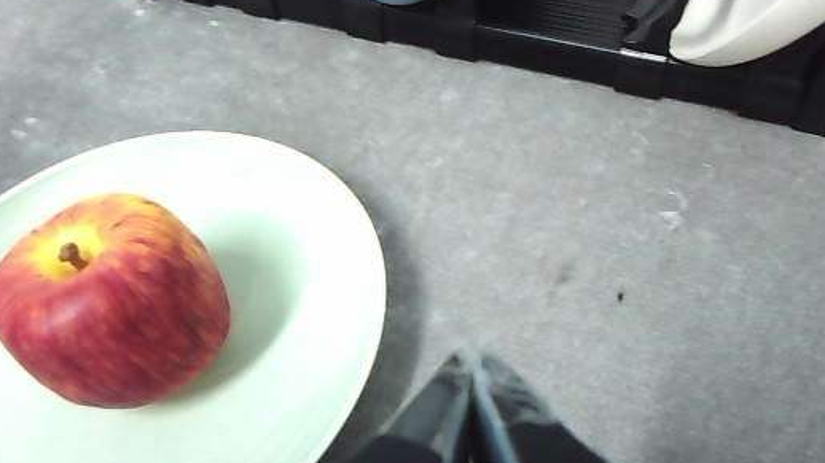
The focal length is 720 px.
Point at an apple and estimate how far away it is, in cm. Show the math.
Position in the image: (107, 299)
Edges: (43, 221), (180, 388)
Span in pixels = √((180 − 43)² + (388 − 221)²) = 216 px
True span ≈ 7.5 cm
Depth = focal length × true span ÷ span in pixels = 720 × 7.5 ÷ 216 = 25.0 cm
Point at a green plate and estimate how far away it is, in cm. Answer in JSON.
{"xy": [293, 328], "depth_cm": 28.8}
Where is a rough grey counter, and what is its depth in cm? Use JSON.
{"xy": [668, 296], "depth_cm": 28.8}
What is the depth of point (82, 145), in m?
0.367
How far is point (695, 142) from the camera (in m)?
0.336
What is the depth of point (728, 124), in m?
0.341
